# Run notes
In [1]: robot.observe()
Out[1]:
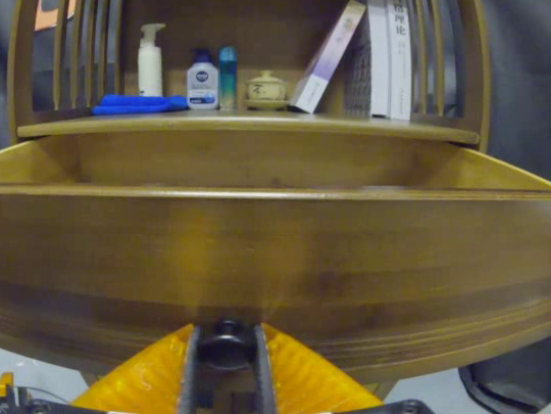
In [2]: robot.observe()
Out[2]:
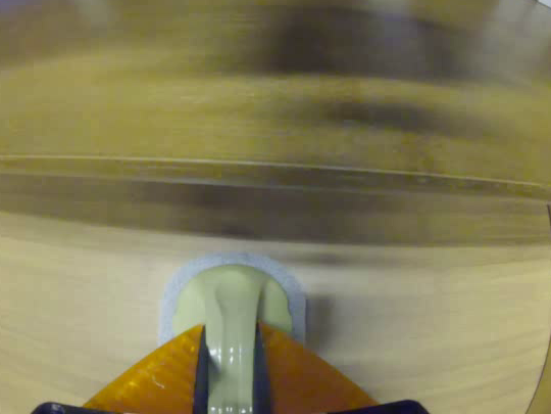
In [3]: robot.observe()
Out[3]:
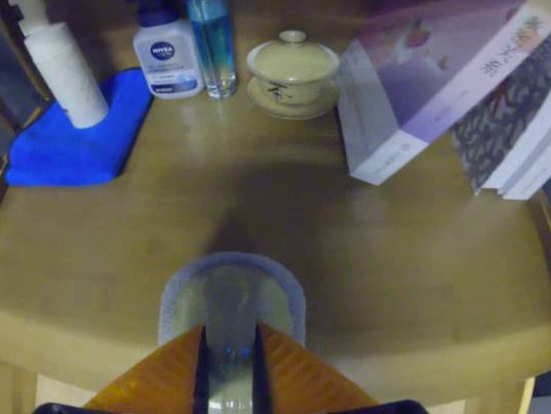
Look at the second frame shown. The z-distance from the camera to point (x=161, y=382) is 8.5 cm.
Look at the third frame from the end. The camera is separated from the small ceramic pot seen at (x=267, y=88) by 54.4 cm.
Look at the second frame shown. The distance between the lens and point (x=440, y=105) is 9.1 cm.
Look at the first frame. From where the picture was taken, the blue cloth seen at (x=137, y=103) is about 47.7 cm away.
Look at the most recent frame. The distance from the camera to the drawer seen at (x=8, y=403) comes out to 17.5 cm.
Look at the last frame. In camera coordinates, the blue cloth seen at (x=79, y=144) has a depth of 26.2 cm.
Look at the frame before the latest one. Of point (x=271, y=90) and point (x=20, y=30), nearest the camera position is point (x=271, y=90).
